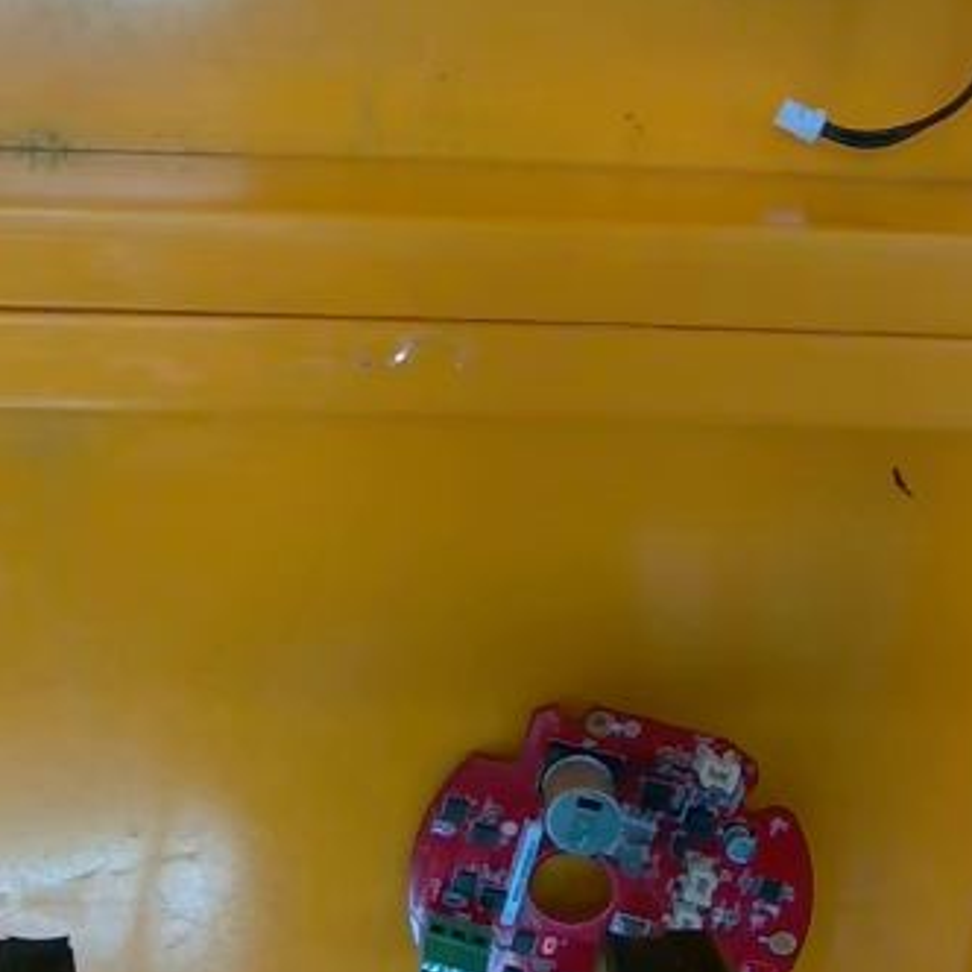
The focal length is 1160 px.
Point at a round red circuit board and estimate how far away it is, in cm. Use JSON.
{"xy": [657, 824], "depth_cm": 25.8}
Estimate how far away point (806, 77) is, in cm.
22.6
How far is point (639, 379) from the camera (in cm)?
17.5
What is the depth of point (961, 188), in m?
0.232
